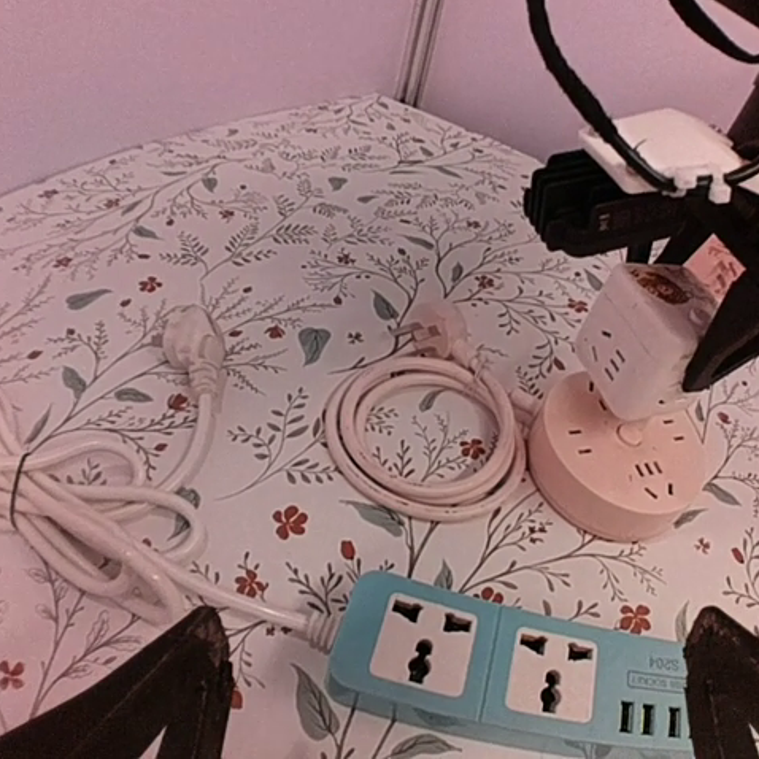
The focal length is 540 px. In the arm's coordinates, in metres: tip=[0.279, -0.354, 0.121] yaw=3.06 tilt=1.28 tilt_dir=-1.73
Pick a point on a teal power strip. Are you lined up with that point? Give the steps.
Teal power strip: at (440, 659)
Where the gripper would land if lowered straight down: (381, 738)
Offset right in the image ~ 0.016 m
Offset up in the image ~ 0.026 m
Image right, in the arm's axes = (cos(yaw), sin(yaw)) = (cos(3.06), sin(3.06)) = (-0.997, 0.082)
Image up, in the arm's axes = (-sin(yaw), cos(yaw)) = (-0.082, -0.997)
Move = offset right * image right + offset up * image up = 0.016 * (-0.997, 0.082) + 0.026 * (-0.082, -0.997) = (-0.018, -0.025) m
New position = tip + move = (0.279, -0.354) + (-0.018, -0.025) = (0.261, -0.379) m
Length of the move = sqrt((-0.018)**2 + (-0.025)**2) = 0.031 m
Lined up (within 0.02 m)? 0.031 >= 0.02, so no
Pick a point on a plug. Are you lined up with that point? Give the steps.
Plug: at (194, 342)
Where the gripper would land if lowered straight down: (381, 738)
Offset right in the image ~ -0.118 m
Offset up in the image ~ 0.166 m
Image right, in the arm's axes = (cos(yaw), sin(yaw)) = (cos(3.06), sin(3.06)) = (-0.997, 0.082)
Image up, in the arm's axes = (-sin(yaw), cos(yaw)) = (-0.082, -0.997)
Move = offset right * image right + offset up * image up = -0.118 * (-0.997, 0.082) + 0.166 * (-0.082, -0.997) = (0.104, -0.175) m
New position = tip + move = (0.279, -0.354) + (0.104, -0.175) = (0.383, -0.529) m
Length of the move = sqrt(0.104**2 + (-0.175)**2) = 0.204 m
Lined up (within 0.02 m)? 0.204 >= 0.02, so no
